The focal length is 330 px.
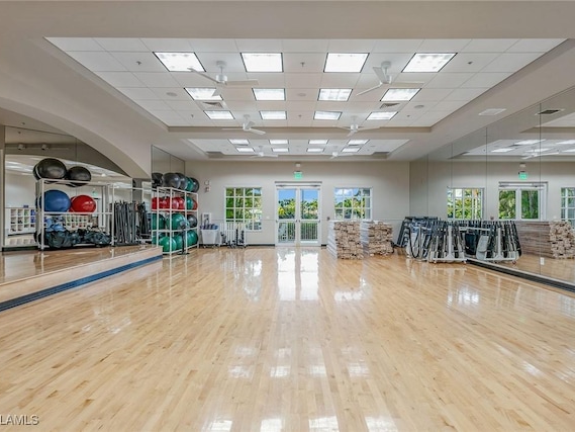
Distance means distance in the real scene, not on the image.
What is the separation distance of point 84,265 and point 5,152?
527cm

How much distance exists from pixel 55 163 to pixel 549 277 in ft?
36.9

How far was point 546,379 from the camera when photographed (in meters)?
2.42

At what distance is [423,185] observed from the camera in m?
11.7

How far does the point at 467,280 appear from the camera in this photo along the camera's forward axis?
6249 millimetres

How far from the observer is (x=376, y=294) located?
16.6 ft

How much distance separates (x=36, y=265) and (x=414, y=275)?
704 cm

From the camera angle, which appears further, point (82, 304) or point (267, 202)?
point (267, 202)

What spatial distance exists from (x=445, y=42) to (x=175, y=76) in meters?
4.13

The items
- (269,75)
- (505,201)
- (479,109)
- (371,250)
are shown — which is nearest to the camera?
(269,75)

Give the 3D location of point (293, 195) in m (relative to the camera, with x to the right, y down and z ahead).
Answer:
(0.25, -0.81, 13.25)

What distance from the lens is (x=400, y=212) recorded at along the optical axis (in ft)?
43.3

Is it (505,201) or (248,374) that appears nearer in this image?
(248,374)

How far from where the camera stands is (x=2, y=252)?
27.6 feet

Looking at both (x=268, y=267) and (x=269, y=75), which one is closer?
(x=269, y=75)

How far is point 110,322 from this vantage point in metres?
3.78

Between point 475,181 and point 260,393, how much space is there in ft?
27.9

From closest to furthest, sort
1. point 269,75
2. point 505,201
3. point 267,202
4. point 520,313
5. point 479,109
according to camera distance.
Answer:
point 520,313 < point 269,75 < point 479,109 < point 505,201 < point 267,202

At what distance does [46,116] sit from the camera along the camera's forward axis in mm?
6098

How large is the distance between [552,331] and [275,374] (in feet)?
10.0

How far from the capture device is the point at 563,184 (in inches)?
263

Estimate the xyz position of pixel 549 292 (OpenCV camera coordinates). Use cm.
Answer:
(422, 124, 528)

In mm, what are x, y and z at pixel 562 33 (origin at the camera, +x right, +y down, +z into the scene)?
(3259, -2156, 3883)
